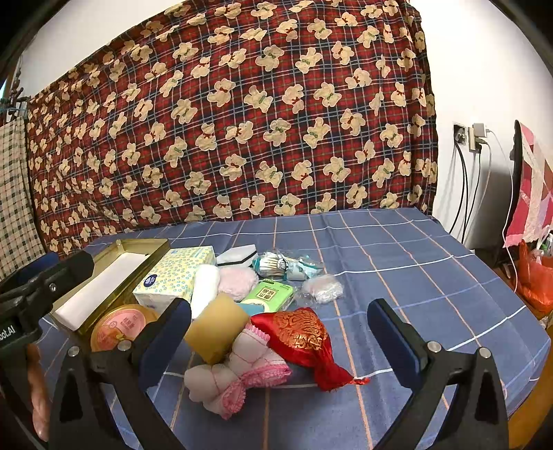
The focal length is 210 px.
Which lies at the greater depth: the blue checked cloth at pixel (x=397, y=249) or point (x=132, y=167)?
Point (x=132, y=167).

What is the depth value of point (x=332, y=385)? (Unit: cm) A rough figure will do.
15 cm.

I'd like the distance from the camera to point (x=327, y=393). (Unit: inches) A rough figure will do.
6 in.

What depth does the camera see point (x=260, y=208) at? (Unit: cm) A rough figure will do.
61 cm.

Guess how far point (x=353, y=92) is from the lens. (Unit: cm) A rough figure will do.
45 cm.

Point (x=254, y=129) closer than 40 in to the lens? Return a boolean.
True

